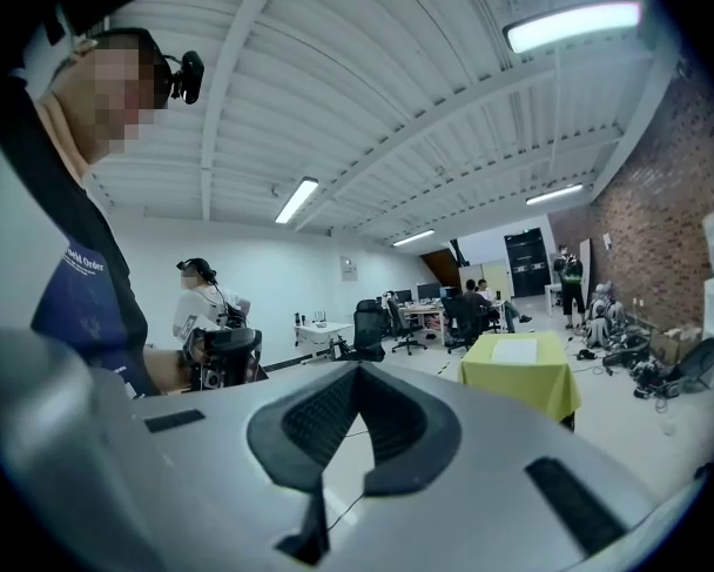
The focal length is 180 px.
Can you measure the point at (451, 301) to the point at (339, 169)? Measure in m.
=> 2.58
the depth at the point at (336, 180)? Measure in m.
=> 2.36
When you look at this photo, can you tell me which of the two, the point at (451, 301) or the point at (329, 207), is positioned farther away from the camera that took it?
=> point at (329, 207)
Which of the point at (331, 162) and the point at (323, 134) is at the greater distance from the camera?
=> point at (331, 162)
Does the point at (339, 169) lie beyond 5 m of the camera? (yes/no)
=> no
